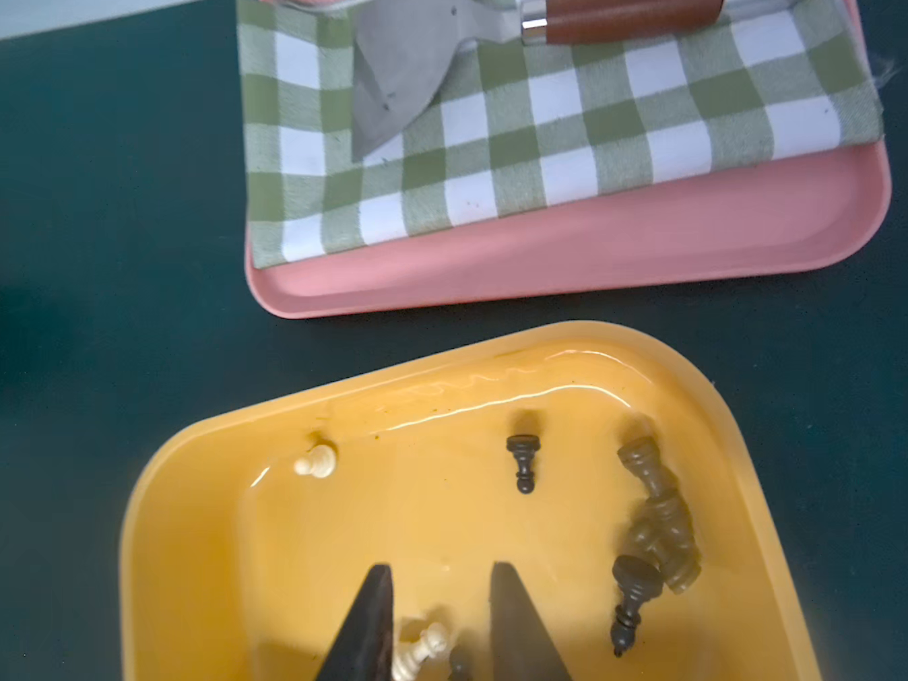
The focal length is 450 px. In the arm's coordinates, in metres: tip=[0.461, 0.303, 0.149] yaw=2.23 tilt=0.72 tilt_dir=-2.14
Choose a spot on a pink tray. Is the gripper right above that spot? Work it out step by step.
Pink tray: at (784, 216)
Going straight down, the gripper lands at: (506, 508)
Error right in the picture: about 0.127 m
Error up in the picture: about 0.119 m
Picture right, in the arm's axes = (cos(yaw), sin(yaw)) = (cos(2.23), sin(2.23)) = (-0.612, 0.790)
Picture up, in the arm's axes = (-sin(yaw), cos(yaw)) = (-0.790, -0.612)
Move = error right * picture right + error up * picture up = 0.127 * (-0.612, 0.790) + 0.119 * (-0.790, -0.612) = (-0.172, 0.028) m
New position = tip + move = (0.461, 0.303) + (-0.172, 0.028) = (0.289, 0.331) m
Length of the move = sqrt((-0.172)^2 + 0.028^2) = 0.174 m
Lined up (within 0.02 m)? 0.174 >= 0.02, so no
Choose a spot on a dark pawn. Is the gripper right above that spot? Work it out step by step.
Dark pawn: at (523, 443)
Going straight down, the gripper lands at: (506, 508)
Error right in the picture: about 0.010 m
Error up in the picture: about 0.028 m
Picture right, in the arm's axes = (cos(yaw), sin(yaw)) = (cos(2.23), sin(2.23)) = (-0.612, 0.790)
Picture up, in the arm's axes = (-sin(yaw), cos(yaw)) = (-0.790, -0.612)
Move = error right * picture right + error up * picture up = 0.010 * (-0.612, 0.790) + 0.028 * (-0.790, -0.612) = (-0.028, -0.009) m
New position = tip + move = (0.461, 0.303) + (-0.028, -0.009) = (0.433, 0.294) m
Length of the move = sqrt((-0.028)^2 + (-0.009)^2) = 0.029 m
Lined up (within 0.02 m)? 0.029 >= 0.02, so no
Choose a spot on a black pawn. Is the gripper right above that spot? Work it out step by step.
Black pawn: at (636, 575)
Going straight down, the gripper lands at: (506, 508)
Error right in the picture: about 0.054 m
Error up in the picture: about -0.022 m
Picture right, in the arm's axes = (cos(yaw), sin(yaw)) = (cos(2.23), sin(2.23)) = (-0.612, 0.790)
Picture up, in the arm's axes = (-sin(yaw), cos(yaw)) = (-0.790, -0.612)
Move = error right * picture right + error up * picture up = 0.054 * (-0.612, 0.790) + (-0.022) * (-0.790, -0.612) = (-0.016, 0.056) m
New position = tip + move = (0.461, 0.303) + (-0.016, 0.056) = (0.445, 0.359) m
Length of the move = sqrt((-0.016)^2 + 0.056^2) = 0.058 m
Lined up (within 0.02 m)? 0.058 >= 0.02, so no
